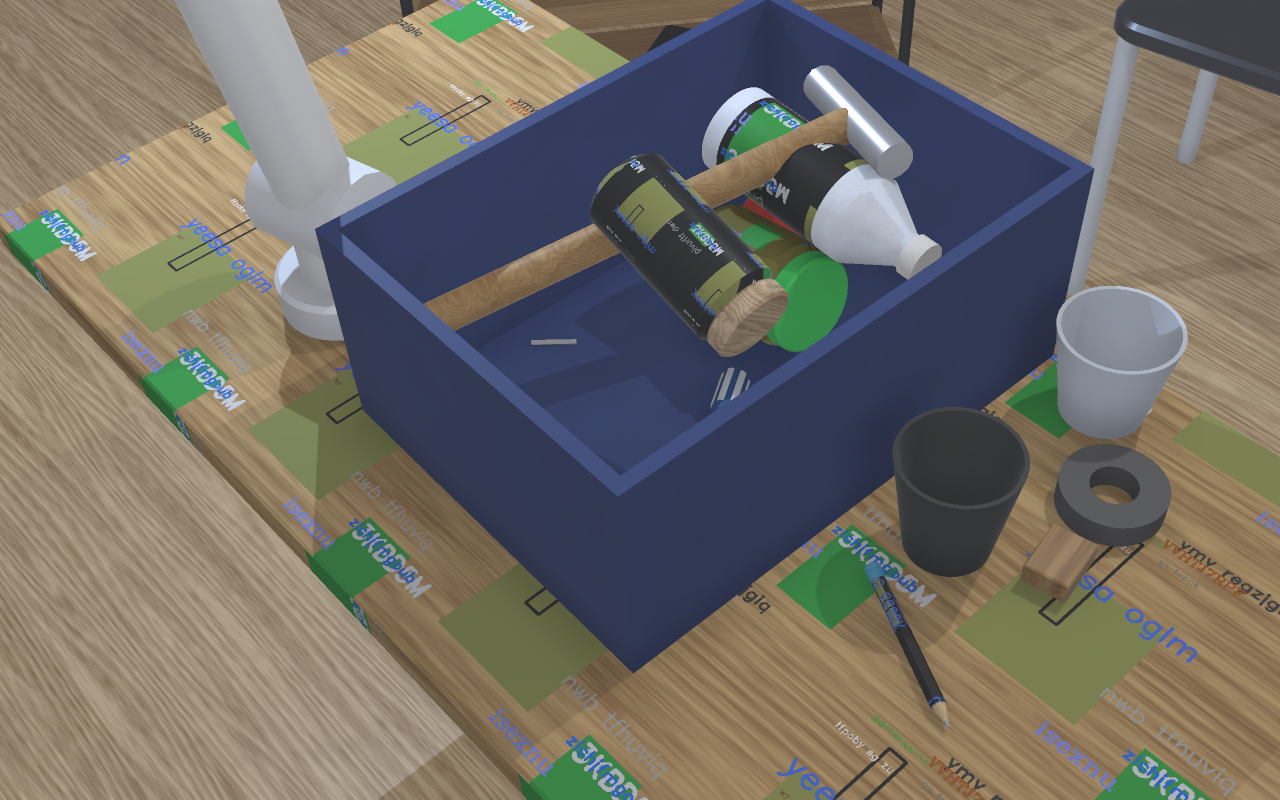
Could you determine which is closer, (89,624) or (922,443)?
(922,443)

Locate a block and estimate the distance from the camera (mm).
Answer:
(1059, 562), 939 mm

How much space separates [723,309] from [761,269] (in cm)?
3.6

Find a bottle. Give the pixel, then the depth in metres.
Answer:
(821,189), 0.991 metres

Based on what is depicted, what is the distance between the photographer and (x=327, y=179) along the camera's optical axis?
40.97 inches

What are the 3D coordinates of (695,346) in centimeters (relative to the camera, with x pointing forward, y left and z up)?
(110.4, -4.1, 3.9)

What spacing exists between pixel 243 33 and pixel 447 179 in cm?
15.8

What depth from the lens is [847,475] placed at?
96.6 cm

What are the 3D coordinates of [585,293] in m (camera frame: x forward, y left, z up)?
(1.148, 0.042, 0.082)

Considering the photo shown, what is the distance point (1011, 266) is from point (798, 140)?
16.6 centimetres

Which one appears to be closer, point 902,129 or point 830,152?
point 830,152

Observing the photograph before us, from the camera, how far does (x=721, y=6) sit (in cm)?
224.6

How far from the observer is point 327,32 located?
2.751m

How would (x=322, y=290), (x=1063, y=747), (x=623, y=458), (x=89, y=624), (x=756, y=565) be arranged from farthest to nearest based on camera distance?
(x=89, y=624) → (x=322, y=290) → (x=623, y=458) → (x=756, y=565) → (x=1063, y=747)

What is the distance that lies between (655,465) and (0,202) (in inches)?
78.12

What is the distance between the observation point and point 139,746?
174.3 centimetres

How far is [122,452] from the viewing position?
6.759 ft

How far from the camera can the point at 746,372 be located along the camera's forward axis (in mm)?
1061

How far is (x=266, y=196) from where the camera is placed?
3.503 ft
